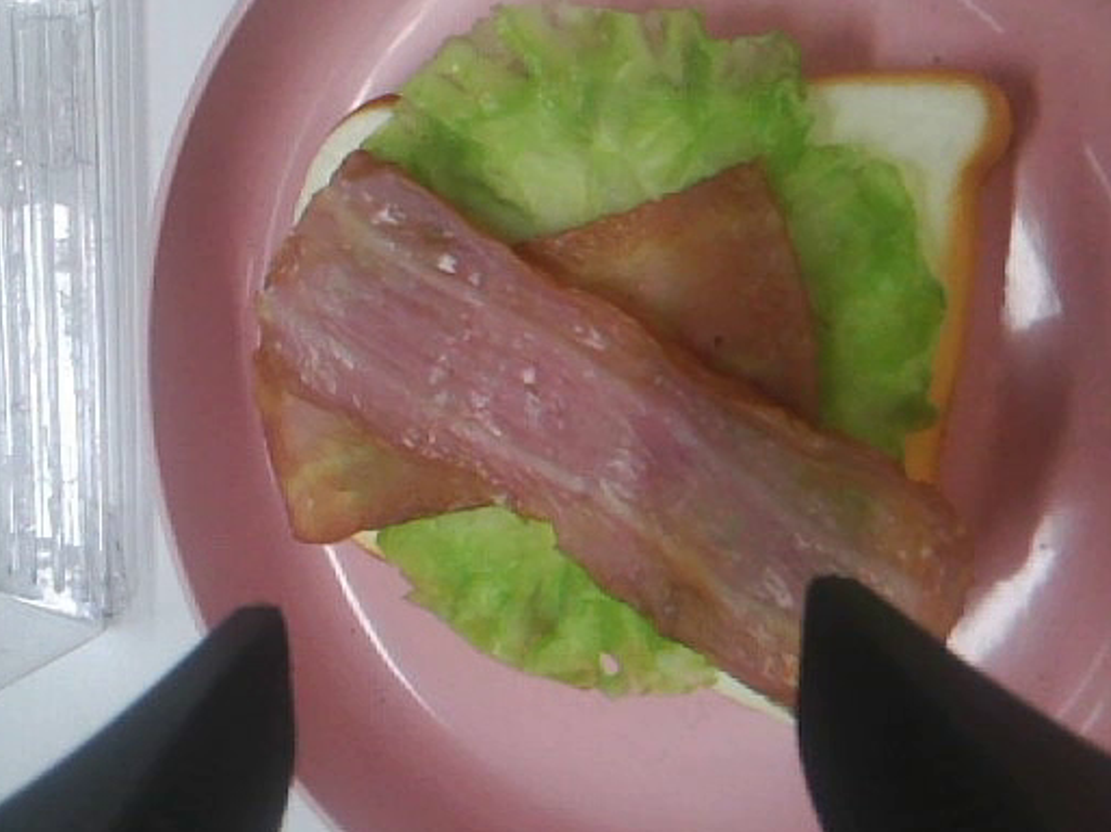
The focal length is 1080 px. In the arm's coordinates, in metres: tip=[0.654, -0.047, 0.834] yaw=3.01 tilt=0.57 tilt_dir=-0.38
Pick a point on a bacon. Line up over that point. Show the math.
Bacon: pixel (694, 499)
Going straight down, the gripper lands at: (712, 517)
Gap right in the picture ≈ -0.003 m
Gap up in the picture ≈ 0.003 m
Picture right, in the arm's axes = (cos(yaw), sin(yaw)) = (cos(3.01), sin(3.01)) = (-0.991, 0.131)
Picture up, in the arm's axes = (-sin(yaw), cos(yaw)) = (-0.131, -0.991)
Move = gap right × picture right + gap up × picture up = -0.003 × (-0.991, 0.131) + 0.003 × (-0.131, -0.991) = (0.003, -0.003) m
New position = tip + move = (0.654, -0.047) + (0.003, -0.003) = (0.657, -0.050) m
Length of the move = √(0.003² + (-0.003)²) = 0.004 m
Lined up before the move (within 0.02 m)? 0.004 < 0.02, so yes
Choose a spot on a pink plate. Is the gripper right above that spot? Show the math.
Pink plate: pixel (551, 813)
Going straight down, the gripper lands at: (712, 517)
Gap right in the picture ≈ -0.040 m
Gap up in the picture ≈ -0.079 m
Picture right, in the arm's axes = (cos(yaw), sin(yaw)) = (cos(3.01), sin(3.01)) = (-0.991, 0.131)
Picture up, in the arm's axes = (-sin(yaw), cos(yaw)) = (-0.131, -0.991)
Move = gap right × picture right + gap up × picture up = -0.040 × (-0.991, 0.131) + (-0.079) × (-0.131, -0.991) = (0.050, 0.073) m
New position = tip + move = (0.654, -0.047) + (0.050, 0.073) = (0.704, 0.026) m
Length of the move = √(0.050² + 0.073²) = 0.088 m
Lined up (within 0.02 m)? 0.088 ≥ 0.02, so no
